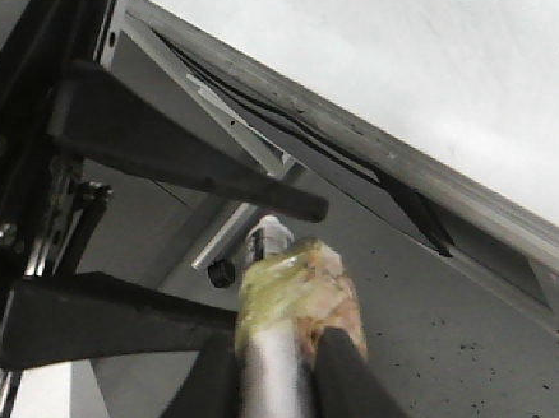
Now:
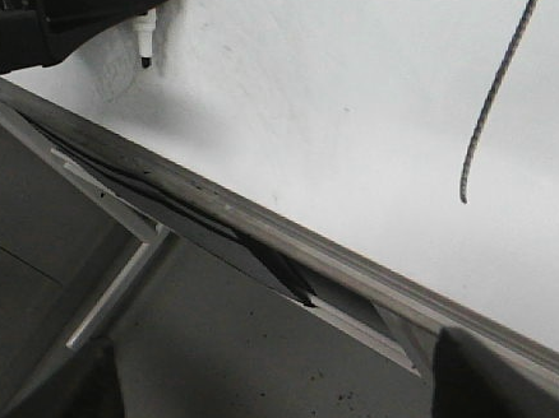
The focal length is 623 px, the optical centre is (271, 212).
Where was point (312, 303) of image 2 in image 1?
[449, 254]
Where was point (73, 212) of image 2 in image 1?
[203, 137]
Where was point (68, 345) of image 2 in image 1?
[193, 266]
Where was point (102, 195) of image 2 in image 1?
[233, 123]
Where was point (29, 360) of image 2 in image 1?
[158, 275]
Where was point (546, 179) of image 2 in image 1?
out of view
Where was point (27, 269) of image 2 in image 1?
[159, 191]
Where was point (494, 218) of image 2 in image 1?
out of view
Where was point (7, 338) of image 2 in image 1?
[138, 254]
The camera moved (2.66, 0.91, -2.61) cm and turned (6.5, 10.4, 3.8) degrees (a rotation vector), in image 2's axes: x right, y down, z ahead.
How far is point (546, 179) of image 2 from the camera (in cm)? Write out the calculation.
Same point in image 1: out of view, so can't triangulate
Depth by eye ~ 22.7 cm
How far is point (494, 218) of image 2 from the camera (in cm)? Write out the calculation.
Same point in image 1: out of view, so can't triangulate
Depth by eye ~ 24.6 cm
